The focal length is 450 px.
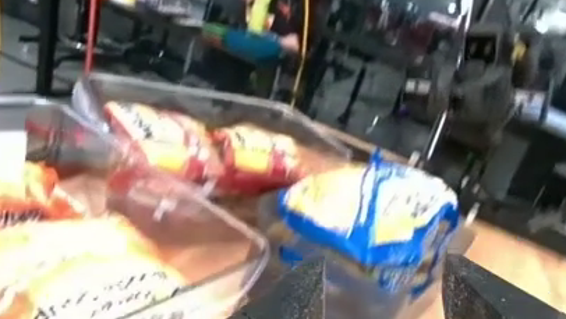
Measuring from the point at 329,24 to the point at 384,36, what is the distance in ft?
1.372

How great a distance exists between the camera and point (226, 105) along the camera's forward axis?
0.588 m

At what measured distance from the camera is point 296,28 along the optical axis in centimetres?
273.3

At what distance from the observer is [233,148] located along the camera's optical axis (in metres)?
0.423

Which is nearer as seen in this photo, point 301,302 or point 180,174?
point 301,302

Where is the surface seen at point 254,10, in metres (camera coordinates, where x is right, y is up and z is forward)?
(-0.139, 0.778, 2.460)

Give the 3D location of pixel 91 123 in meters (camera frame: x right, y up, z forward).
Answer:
(-0.140, 0.026, 0.357)

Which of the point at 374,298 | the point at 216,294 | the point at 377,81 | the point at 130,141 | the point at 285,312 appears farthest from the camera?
the point at 377,81

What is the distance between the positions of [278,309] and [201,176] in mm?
330

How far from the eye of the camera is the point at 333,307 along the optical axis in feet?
1.035

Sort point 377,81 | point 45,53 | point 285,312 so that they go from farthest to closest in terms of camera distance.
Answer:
point 377,81
point 45,53
point 285,312

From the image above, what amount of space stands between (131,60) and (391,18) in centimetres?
196.3

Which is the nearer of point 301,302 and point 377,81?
point 301,302

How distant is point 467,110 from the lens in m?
0.531

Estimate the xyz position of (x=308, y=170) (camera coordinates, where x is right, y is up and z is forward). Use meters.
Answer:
(0.028, -0.012, 0.476)

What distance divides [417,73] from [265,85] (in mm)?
1896

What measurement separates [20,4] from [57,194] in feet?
13.564

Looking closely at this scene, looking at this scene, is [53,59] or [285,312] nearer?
[285,312]

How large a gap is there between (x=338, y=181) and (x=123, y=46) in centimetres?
354.3

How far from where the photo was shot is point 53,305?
209 millimetres

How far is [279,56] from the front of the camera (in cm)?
241.4

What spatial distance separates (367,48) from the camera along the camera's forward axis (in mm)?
3440

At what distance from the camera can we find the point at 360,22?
338.6cm
